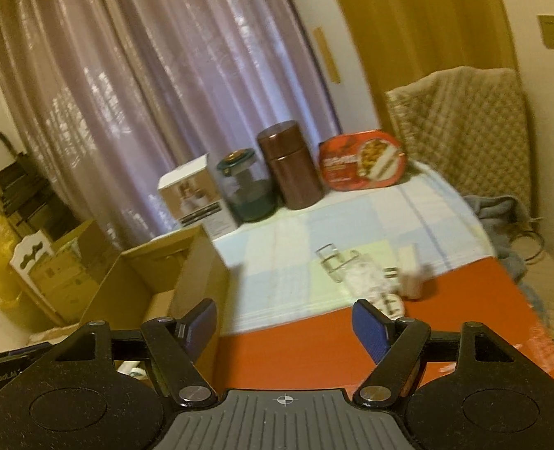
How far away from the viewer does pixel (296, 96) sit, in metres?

In camera coordinates, pixel (296, 96) has a depth of 1.51m.

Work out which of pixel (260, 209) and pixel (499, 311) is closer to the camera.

Weighing pixel (260, 209) against pixel (499, 311) for camera distance, the nearer is pixel (499, 311).

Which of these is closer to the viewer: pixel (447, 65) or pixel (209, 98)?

Of pixel (447, 65) and pixel (209, 98), the camera is closer to pixel (447, 65).

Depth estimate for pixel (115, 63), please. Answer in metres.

Pixel (115, 63) lies at roughly 1.36m from the camera.

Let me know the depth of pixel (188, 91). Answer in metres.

By my estimate, pixel (188, 91) is 1.45m from the camera.

